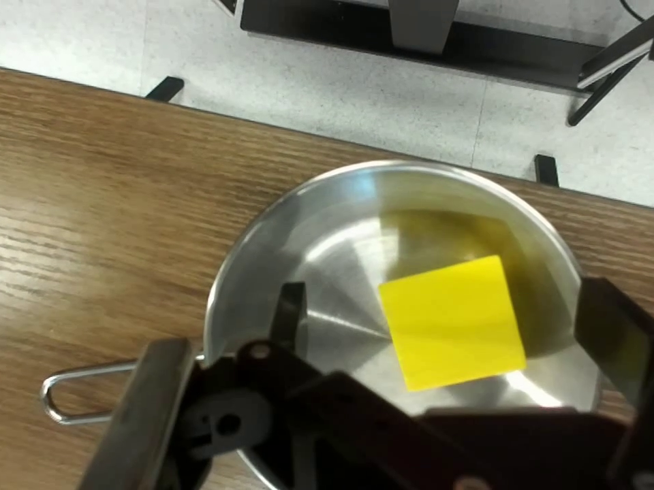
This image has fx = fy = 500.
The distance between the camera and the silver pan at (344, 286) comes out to 7.5 in.
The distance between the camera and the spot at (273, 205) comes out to 6.8 in.
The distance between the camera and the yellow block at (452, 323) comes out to 6.6 in.
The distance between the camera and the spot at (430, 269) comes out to 7.3 in.
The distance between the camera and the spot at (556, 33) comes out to 31.9 in.
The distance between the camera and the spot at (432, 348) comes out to 6.7 in.
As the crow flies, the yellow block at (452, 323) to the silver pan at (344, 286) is 1.7 in.
